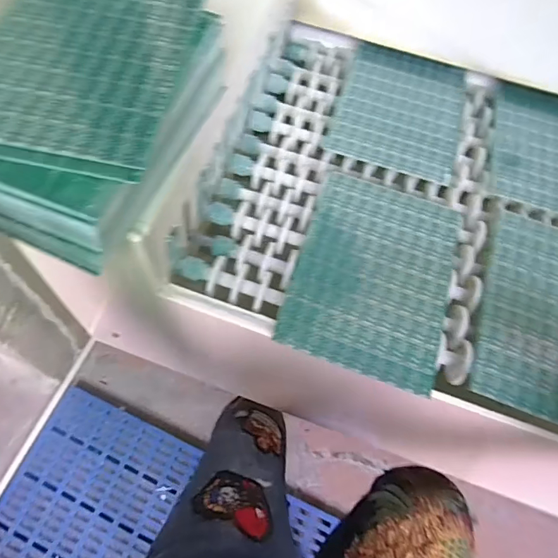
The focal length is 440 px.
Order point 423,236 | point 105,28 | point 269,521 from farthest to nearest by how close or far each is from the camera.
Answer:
1. point 269,521
2. point 423,236
3. point 105,28

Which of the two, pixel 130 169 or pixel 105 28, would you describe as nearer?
pixel 130 169

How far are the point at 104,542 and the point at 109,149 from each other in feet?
3.753

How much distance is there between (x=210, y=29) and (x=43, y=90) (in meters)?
0.131

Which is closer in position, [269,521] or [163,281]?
[163,281]

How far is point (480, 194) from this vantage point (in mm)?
501

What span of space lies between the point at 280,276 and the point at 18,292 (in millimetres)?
691

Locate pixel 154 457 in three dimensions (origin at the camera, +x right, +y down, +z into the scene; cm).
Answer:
(-32.8, 46.6, 114.9)

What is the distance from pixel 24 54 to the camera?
288 mm

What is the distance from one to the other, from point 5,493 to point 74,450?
0.613 feet

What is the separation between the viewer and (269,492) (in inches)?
23.26

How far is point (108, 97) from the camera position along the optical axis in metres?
0.281

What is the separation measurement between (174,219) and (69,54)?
0.478 feet

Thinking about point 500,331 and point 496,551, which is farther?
point 496,551

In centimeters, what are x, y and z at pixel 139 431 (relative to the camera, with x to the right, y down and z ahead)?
(-37.8, 40.8, 117.6)

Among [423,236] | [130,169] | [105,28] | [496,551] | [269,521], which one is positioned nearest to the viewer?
[130,169]

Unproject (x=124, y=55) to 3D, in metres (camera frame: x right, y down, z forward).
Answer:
(-0.110, -0.159, 0.301)

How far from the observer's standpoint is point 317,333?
0.396 m

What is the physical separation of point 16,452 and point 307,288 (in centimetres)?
111.5

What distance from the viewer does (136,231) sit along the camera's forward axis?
315 millimetres

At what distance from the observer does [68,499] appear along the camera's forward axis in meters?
1.100

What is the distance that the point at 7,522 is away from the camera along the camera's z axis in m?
1.049

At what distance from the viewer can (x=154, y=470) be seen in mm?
1136
